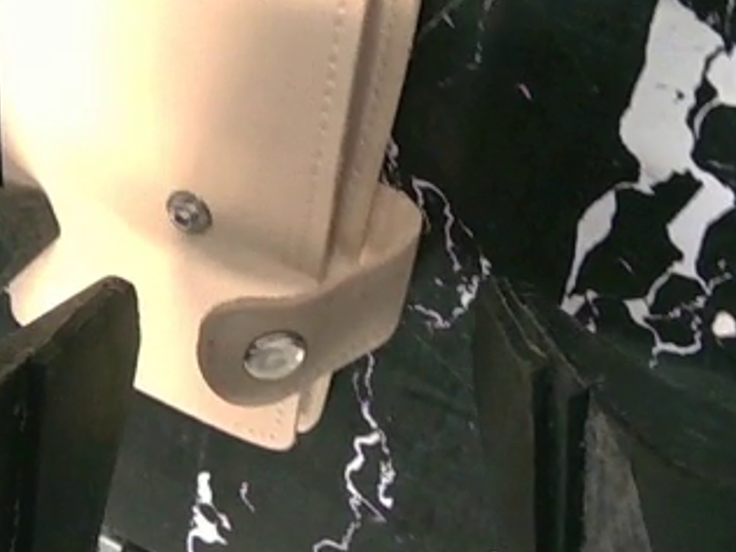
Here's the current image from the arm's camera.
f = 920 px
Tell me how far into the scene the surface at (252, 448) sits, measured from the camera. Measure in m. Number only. 0.220
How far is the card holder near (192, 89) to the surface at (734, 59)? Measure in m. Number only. 0.084
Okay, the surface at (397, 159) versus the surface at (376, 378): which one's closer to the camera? surface at (397, 159)
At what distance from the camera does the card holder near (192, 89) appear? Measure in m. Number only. 0.149
